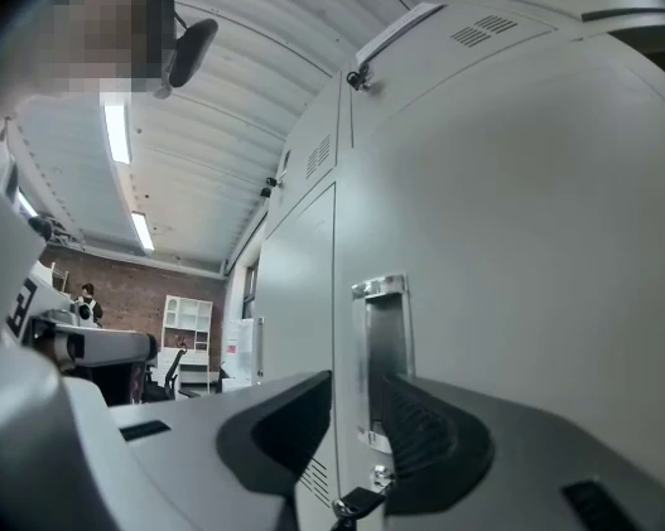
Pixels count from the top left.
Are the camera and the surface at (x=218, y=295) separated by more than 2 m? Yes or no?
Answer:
Yes.
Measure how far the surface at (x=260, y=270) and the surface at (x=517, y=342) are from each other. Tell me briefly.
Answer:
The Euclidean distance from the surface at (x=260, y=270) to the surface at (x=517, y=342) measures 0.433 m.
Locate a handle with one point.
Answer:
(x=380, y=332)
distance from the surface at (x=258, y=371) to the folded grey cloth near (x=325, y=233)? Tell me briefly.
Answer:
I can't see the folded grey cloth here.
